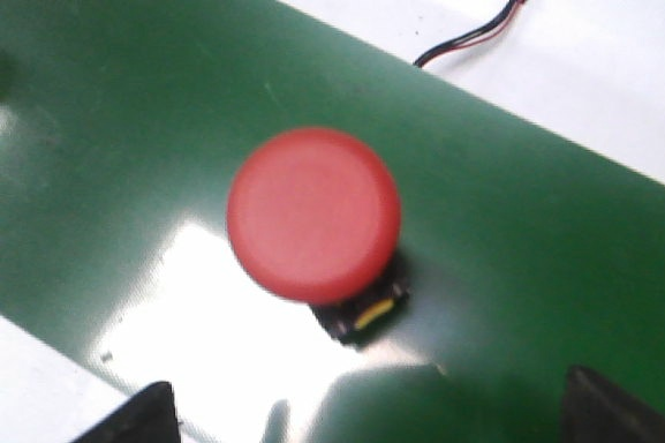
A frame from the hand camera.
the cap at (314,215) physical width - 0.037 meters
